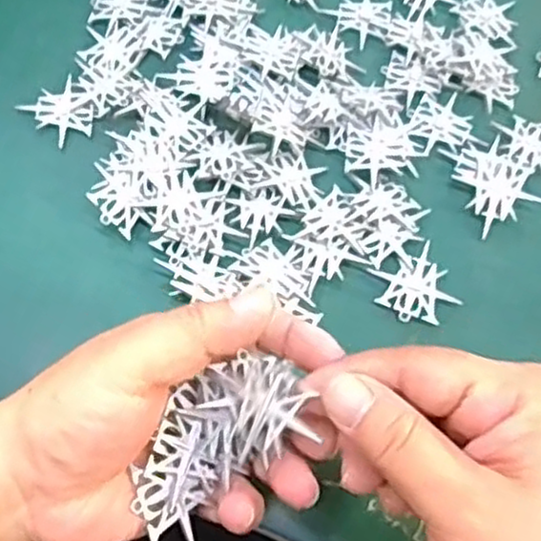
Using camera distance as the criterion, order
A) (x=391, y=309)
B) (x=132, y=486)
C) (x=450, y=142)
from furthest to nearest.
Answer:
(x=450, y=142) → (x=391, y=309) → (x=132, y=486)

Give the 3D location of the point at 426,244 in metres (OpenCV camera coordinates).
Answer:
(0.072, -0.012, 0.346)

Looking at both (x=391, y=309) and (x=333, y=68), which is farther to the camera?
(x=333, y=68)

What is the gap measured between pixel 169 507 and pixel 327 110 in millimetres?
204

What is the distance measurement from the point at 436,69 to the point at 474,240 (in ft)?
0.32

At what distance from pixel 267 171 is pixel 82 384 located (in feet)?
0.53

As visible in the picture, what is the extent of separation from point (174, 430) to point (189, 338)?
48mm

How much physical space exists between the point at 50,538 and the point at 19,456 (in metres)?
0.03

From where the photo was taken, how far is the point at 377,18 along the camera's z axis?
39.2 centimetres

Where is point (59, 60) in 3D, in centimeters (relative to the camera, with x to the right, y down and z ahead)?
(-11.0, -11.0, 36.0)

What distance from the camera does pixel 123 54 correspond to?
363 millimetres

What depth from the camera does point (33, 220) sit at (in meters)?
0.33

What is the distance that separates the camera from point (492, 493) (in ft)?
0.69

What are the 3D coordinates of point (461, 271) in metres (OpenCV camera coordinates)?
(0.087, 0.000, 0.344)

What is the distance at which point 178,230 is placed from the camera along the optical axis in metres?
0.32

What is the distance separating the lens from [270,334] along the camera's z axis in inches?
10.51

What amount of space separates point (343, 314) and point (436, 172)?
8.9cm

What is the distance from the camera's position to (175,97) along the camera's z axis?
0.36m

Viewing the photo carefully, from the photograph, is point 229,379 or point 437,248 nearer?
point 229,379

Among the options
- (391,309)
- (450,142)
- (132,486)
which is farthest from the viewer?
(450,142)

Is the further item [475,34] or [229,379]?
[475,34]

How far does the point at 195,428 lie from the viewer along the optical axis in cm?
25.6

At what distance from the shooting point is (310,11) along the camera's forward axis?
1.282ft
